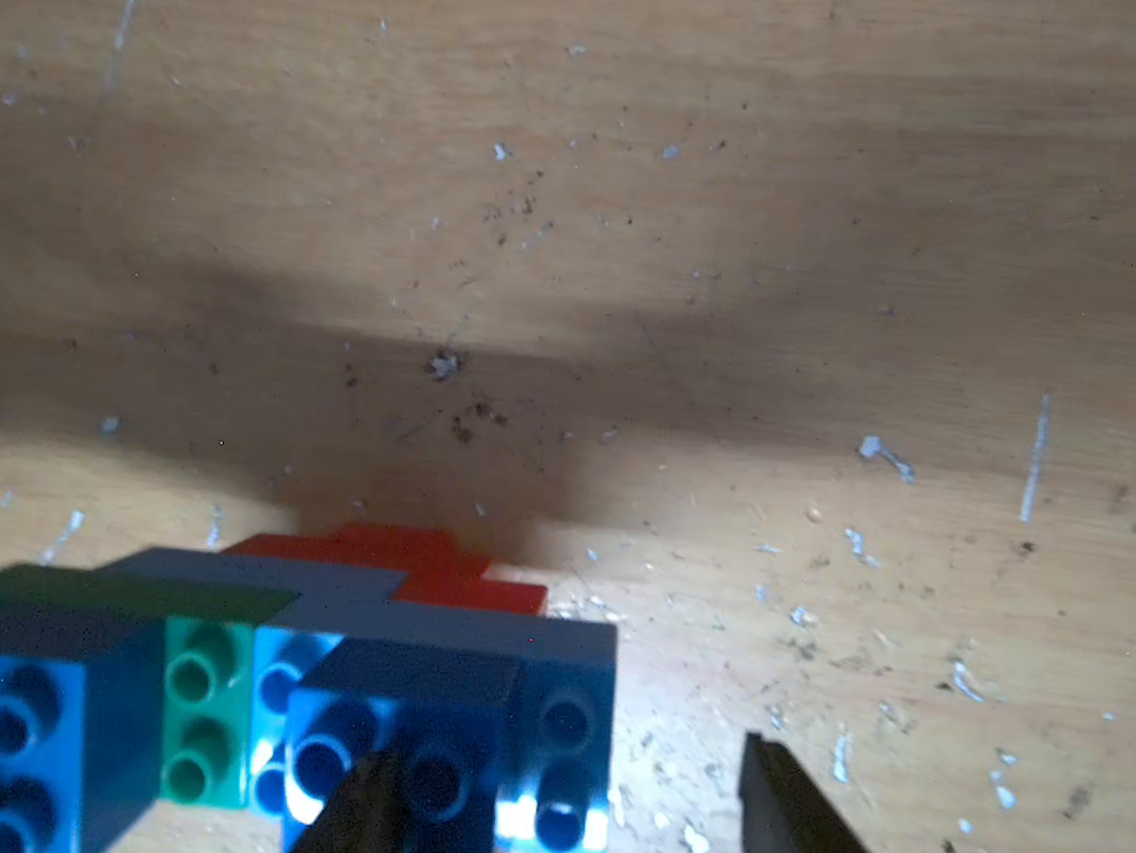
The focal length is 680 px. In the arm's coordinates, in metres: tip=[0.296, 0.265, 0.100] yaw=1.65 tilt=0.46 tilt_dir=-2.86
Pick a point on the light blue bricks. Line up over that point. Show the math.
Light blue bricks: at (559, 719)
Where the gripper would land: (561, 755)
Offset right in the picture ≈ -0.001 m
Offset up in the picture ≈ 0.004 m
Picture right, in the arm's axes = (cos(yaw), sin(yaw)) = (cos(1.65), sin(1.65)) = (-0.079, 0.997)
Picture up, in the arm's axes = (-sin(yaw), cos(yaw)) = (-0.997, -0.079)
Move = offset right × picture right + offset up × picture up = -0.001 × (-0.079, 0.997) + 0.004 × (-0.997, -0.079) = (-0.004, -0.001) m
Target = tip + move = (0.296, 0.265) + (-0.004, -0.001) = (0.292, 0.264) m
Distance to move = √((-0.004)² + (-0.001)²) = 0.004 m
Already lined up (within 0.02 m)? 0.004 < 0.02, so yes
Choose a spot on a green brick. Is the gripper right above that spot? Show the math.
Green brick: at (205, 711)
Where the gripper would land: (561, 755)
Offset right in the picture ≈ -0.059 m
Offset up in the picture ≈ 0.002 m
Picture right, in the arm's axes = (cos(yaw), sin(yaw)) = (cos(1.65), sin(1.65)) = (-0.079, 0.997)
Picture up, in the arm's axes = (-sin(yaw), cos(yaw)) = (-0.997, -0.079)
Move = offset right × picture right + offset up × picture up = -0.059 × (-0.079, 0.997) + 0.002 × (-0.997, -0.079) = (0.003, -0.059) m
Target = tip + move = (0.296, 0.265) + (0.003, -0.059) = (0.299, 0.206) m
Distance to move = √(0.003² + (-0.059)²) = 0.059 m
Lined up (within 0.02 m)? 0.059 ≥ 0.02, so no
